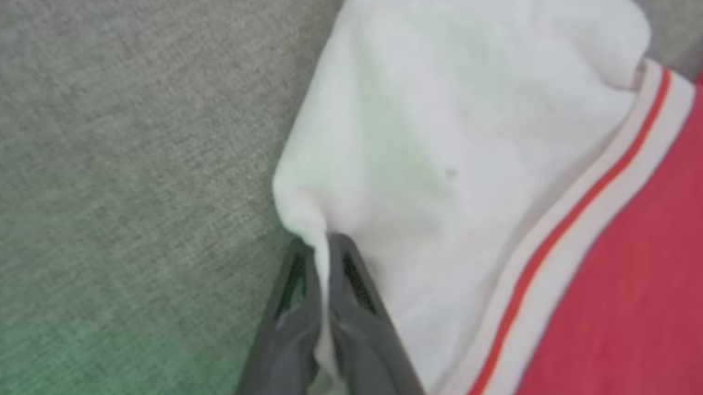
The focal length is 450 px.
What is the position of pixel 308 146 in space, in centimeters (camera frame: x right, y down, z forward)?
(-1.1, -1.3, 11.1)

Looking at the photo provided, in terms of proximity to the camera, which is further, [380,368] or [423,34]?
[423,34]

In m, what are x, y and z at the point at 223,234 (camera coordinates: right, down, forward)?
(-0.032, 0.009, 0.111)

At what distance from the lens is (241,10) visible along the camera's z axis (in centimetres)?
11.7

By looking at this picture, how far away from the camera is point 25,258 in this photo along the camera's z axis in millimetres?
97

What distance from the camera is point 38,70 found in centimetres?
10.1

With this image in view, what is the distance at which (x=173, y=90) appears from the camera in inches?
4.32

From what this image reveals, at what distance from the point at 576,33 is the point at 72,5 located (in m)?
0.134

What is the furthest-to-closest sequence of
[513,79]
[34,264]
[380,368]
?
[513,79] > [34,264] > [380,368]

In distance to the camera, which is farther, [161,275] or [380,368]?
[161,275]

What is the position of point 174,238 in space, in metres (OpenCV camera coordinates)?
(-0.043, 0.010, 0.108)

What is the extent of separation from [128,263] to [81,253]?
11 millimetres

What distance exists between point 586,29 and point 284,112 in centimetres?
8.8

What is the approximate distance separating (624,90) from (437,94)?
62 millimetres

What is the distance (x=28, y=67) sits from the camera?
0.100 metres

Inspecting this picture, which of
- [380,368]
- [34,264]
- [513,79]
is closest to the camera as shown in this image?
[380,368]

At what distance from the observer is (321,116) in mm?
112

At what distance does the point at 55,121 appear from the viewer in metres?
0.101

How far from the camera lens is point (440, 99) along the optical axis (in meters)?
0.116

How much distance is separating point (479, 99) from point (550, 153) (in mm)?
26

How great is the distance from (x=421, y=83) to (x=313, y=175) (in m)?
0.037

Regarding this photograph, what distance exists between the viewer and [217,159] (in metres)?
0.112

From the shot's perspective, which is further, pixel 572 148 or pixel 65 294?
pixel 572 148
